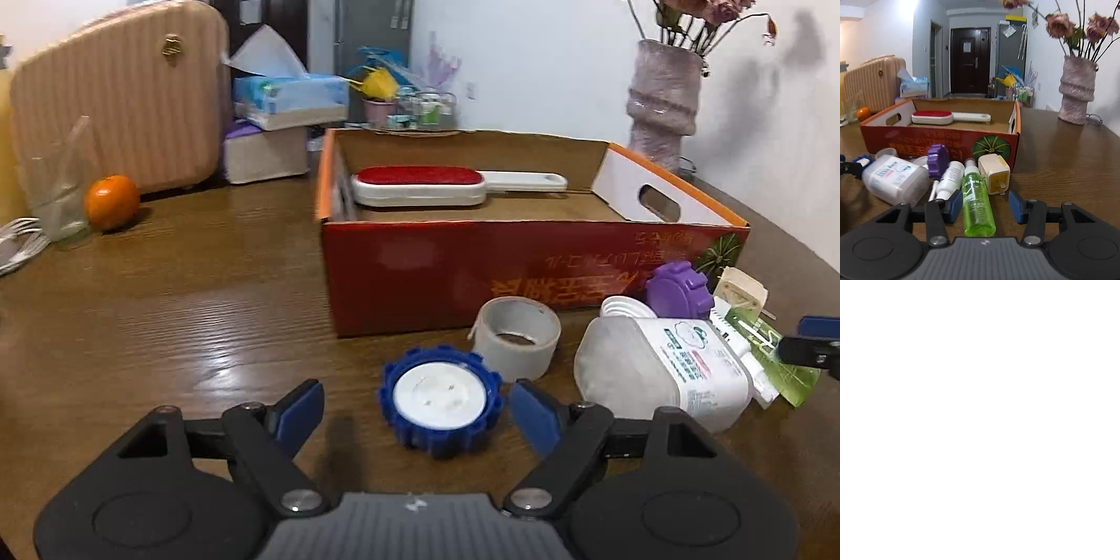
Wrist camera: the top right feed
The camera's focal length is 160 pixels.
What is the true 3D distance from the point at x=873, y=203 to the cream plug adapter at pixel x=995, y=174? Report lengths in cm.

Around 18.2 cm, point to point.

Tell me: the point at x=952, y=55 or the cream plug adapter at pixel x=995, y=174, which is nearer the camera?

The cream plug adapter at pixel x=995, y=174 is nearer.

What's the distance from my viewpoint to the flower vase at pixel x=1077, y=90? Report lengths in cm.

Maybe 43.6 cm.

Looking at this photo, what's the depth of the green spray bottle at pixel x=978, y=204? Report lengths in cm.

I'd say 15.7 cm.

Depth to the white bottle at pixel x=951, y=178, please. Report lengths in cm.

About 20.1 cm.

